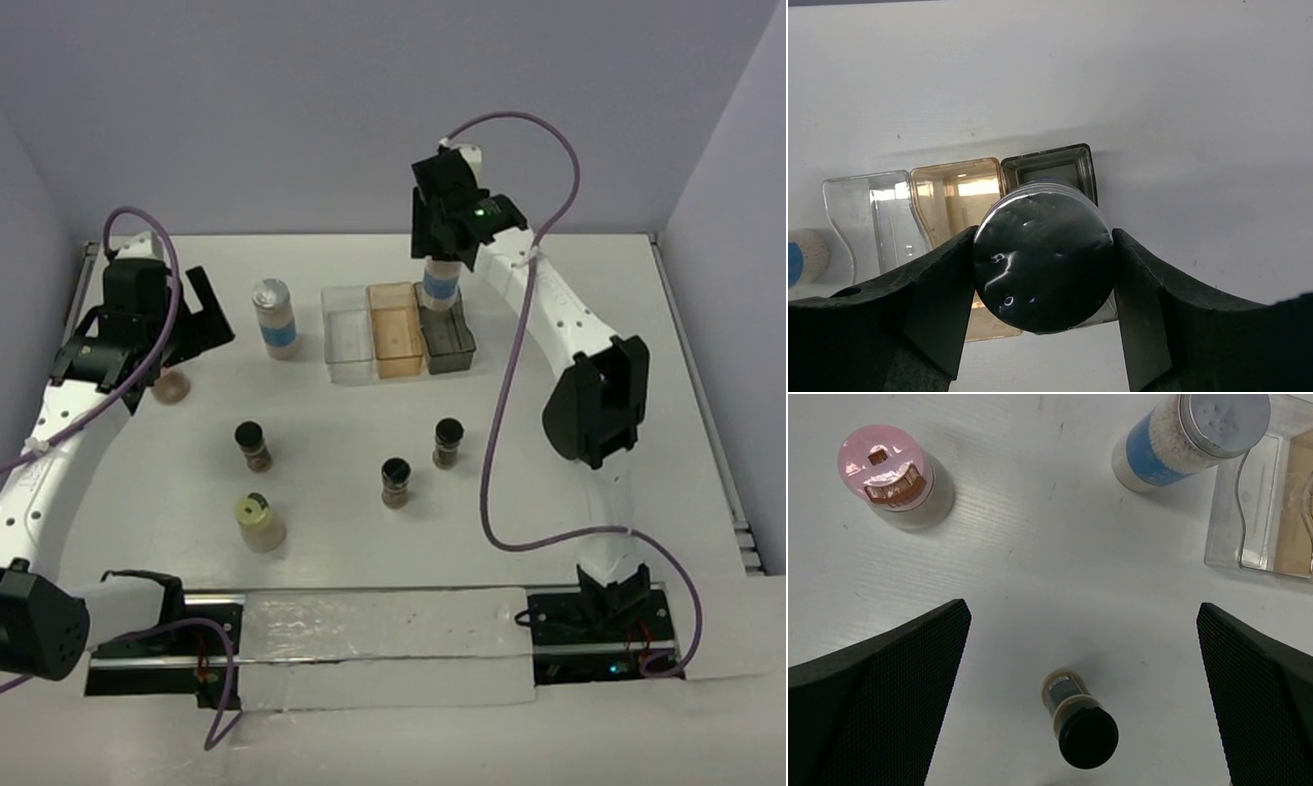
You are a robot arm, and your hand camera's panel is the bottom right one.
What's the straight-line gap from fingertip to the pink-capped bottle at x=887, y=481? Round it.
15 centimetres

